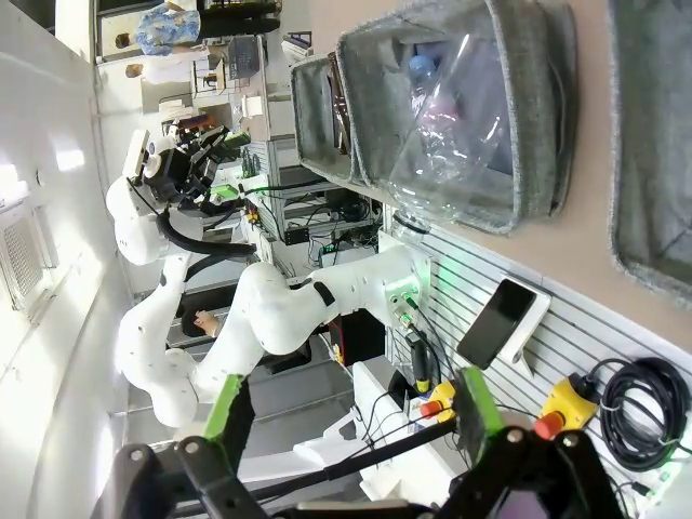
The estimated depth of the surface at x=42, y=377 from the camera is 2.0 metres.
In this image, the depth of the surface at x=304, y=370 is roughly 4.0 metres.
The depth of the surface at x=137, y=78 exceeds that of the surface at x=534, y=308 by 3.5 metres.
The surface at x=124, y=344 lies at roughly 0.7 metres from the camera.
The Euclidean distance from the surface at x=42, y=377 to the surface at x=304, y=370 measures 2.6 metres.
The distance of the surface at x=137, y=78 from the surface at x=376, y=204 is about 3.9 metres.
